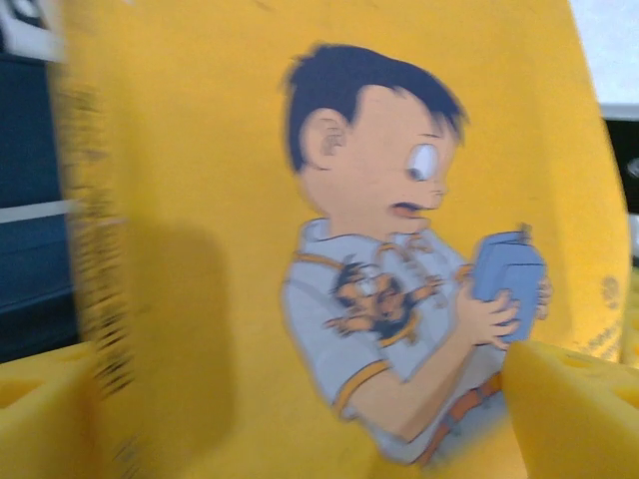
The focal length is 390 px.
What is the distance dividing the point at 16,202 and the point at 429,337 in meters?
0.273

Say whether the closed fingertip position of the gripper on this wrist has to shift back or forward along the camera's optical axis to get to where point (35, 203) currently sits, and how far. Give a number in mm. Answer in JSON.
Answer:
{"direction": "forward", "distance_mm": 162}

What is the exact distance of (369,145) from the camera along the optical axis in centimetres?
8.9

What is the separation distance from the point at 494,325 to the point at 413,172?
0.145ft

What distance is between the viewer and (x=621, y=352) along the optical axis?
0.120 m

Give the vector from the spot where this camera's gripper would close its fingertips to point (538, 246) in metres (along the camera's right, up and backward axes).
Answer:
(0.061, 0.027, -0.013)

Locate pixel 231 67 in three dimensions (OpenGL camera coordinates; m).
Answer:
(-0.018, 0.035, -0.080)

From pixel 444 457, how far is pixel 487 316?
35 mm

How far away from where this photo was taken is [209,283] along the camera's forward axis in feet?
0.248

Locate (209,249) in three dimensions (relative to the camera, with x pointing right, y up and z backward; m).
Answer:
(-0.021, -0.002, -0.076)

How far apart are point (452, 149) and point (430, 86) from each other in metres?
0.017

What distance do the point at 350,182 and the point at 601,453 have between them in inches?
2.59

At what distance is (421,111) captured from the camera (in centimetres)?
9.6

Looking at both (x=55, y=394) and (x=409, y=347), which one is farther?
(x=409, y=347)

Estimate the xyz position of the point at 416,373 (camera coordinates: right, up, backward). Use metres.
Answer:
(0.023, -0.031, -0.090)

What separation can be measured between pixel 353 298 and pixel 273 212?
0.084ft

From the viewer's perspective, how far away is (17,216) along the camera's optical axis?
9.78 inches

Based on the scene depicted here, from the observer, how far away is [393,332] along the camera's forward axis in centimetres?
8.9

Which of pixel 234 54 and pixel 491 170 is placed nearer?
pixel 234 54

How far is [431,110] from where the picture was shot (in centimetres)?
9.7

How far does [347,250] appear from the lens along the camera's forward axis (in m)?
0.086

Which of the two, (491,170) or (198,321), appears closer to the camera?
(198,321)

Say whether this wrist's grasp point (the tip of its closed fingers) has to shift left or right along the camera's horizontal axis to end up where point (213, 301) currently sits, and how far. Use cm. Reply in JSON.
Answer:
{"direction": "left", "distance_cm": 2.1}

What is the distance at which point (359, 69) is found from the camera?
90 millimetres

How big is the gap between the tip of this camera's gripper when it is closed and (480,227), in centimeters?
5.3
